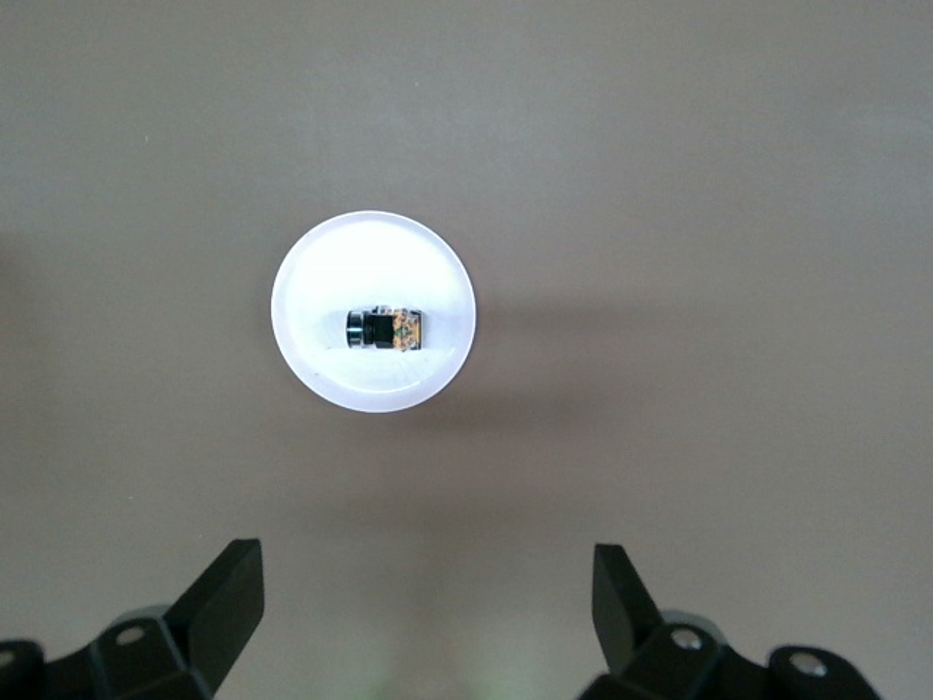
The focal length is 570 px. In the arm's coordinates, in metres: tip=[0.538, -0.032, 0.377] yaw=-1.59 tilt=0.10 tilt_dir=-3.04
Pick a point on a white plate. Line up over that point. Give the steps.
White plate: pixel (360, 261)
Spot straight below the gripper: (449, 333)
Error right in the image ≈ -0.079 m
Error up in the image ≈ 0.066 m
Image right, in the arm's axes = (cos(yaw), sin(yaw)) = (cos(-1.59), sin(-1.59)) = (-0.019, -1.000)
Image up, in the arm's axes = (-sin(yaw), cos(yaw)) = (1.000, -0.019)
Move = error right × image right + error up × image up = -0.079 × (-0.019, -1.000) + 0.066 × (1.000, -0.019) = (0.068, 0.078) m
Target = tip + move = (0.538, -0.032) + (0.068, 0.078) = (0.606, 0.046) m
Length of the move = √(0.068² + 0.078²) = 0.103 m
Lined up to begin with (within 0.02 m)? 0.103 ≥ 0.02, so no
